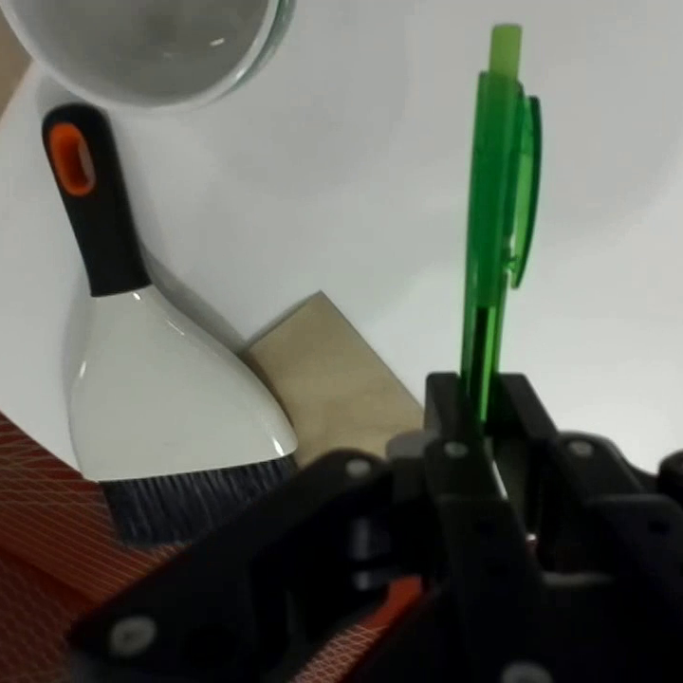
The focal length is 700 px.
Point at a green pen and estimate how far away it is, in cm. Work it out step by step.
Location: (506, 157)
Endpoints: (468, 226), (532, 230)
Apparent size = √((532 - 468)² + (230 - 226)²) = 64 px
Actual size ≈ 1.4 cm
Distance from the camera = focal length · actual size / apparent size = 700 · 1.4 / 64 = 15.3 cm
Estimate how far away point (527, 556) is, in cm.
9.1
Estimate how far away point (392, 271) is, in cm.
40.2
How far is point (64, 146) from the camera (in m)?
0.374
